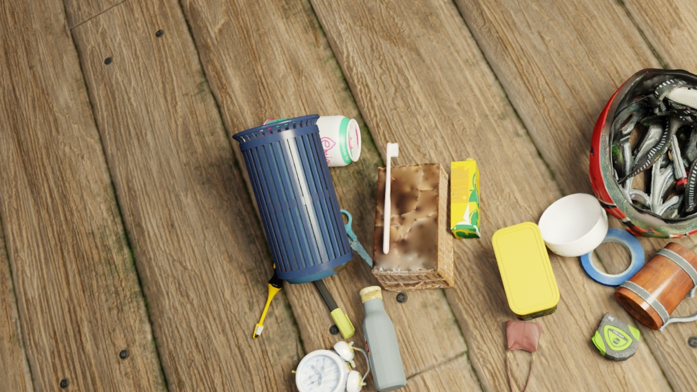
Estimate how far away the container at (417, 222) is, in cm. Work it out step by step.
Endpoints: (413, 164), (412, 290)
True span ≈ 20.2 cm
Span in pixels = √((413 - 412)² + (290 - 164)²) = 126 px
Focal length ≈ 630 px
Depth = focal length · true span / span in pixels = 630 · 20.2 / 126 = 101.0 cm
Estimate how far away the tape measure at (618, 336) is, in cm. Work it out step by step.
Endpoints: (596, 329), (636, 352)
True span ≈ 6.7 cm
Span in pixels = √((636 - 596)² + (352 - 329)²) = 46 px
Depth = focal length · true span / span in pixels = 630 · 6.7 / 46 = 91.8 cm
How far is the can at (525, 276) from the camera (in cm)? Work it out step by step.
Endpoints: (512, 225), (539, 316)
True span ≈ 14.4 cm
Span in pixels = √((539 - 512)² + (316 - 225)²) = 95 px
Depth = focal length · true span / span in pixels = 630 · 14.4 / 95 = 95.5 cm
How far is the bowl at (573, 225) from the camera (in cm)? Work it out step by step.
Endpoints: (537, 224), (608, 224)
True span ≈ 10.9 cm
Span in pixels = 608 - 537 = 71 px
Depth = focal length · true span / span in pixels = 630 · 10.9 / 71 = 96.7 cm
